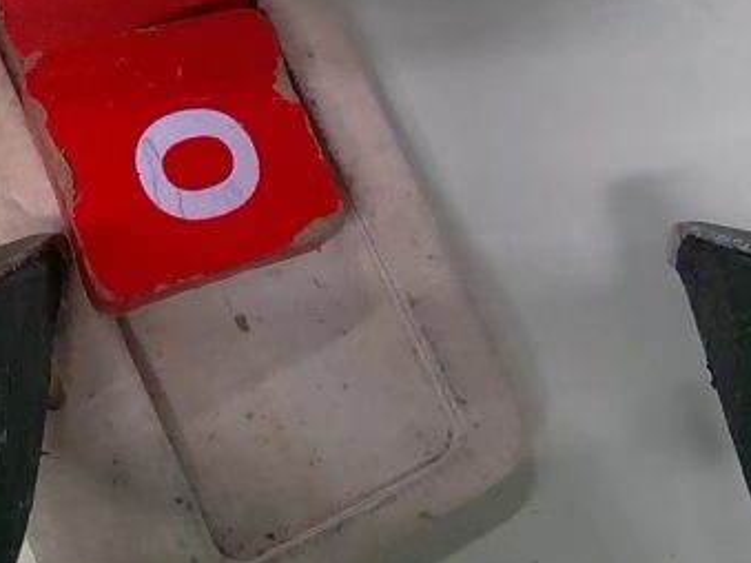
> How wide is the block at pixel (187, 165) where the fingers would close on it?
1.2 in
> Quick one: depth of the block at pixel (187, 165)?
4.1 in
